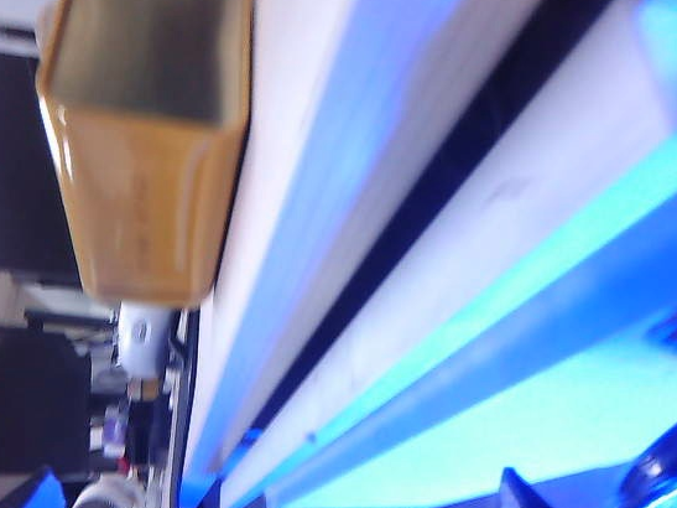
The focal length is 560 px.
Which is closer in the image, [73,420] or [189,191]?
[189,191]

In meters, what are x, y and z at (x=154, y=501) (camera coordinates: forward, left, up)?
(2.074, 0.681, -0.912)

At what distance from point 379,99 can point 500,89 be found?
0.060 ft

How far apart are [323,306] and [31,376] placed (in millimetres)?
1619

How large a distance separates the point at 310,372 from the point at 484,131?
13.5 cm

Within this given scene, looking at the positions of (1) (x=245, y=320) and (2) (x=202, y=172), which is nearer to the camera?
(1) (x=245, y=320)

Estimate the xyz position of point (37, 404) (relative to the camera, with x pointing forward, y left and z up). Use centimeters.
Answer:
(161.1, 86.5, -43.3)

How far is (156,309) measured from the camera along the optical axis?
449mm

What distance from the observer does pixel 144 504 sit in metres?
2.072

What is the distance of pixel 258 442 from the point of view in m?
0.299

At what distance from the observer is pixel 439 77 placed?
8.2 centimetres

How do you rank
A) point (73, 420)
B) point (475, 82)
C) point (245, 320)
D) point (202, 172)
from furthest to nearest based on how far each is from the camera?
1. point (73, 420)
2. point (202, 172)
3. point (245, 320)
4. point (475, 82)

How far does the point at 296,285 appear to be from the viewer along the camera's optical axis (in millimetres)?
141

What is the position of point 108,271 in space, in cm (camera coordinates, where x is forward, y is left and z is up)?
(23.6, 9.7, -0.8)

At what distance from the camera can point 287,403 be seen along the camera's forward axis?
23.7 cm

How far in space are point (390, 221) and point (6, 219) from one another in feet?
2.895

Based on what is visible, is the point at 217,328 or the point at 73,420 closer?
the point at 217,328

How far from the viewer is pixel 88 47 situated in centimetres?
17.1

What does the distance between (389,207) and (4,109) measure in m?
0.711

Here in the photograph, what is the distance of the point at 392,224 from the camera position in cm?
11.8

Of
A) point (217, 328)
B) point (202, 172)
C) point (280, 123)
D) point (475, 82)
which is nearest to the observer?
point (475, 82)

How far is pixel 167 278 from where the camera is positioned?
0.244 metres
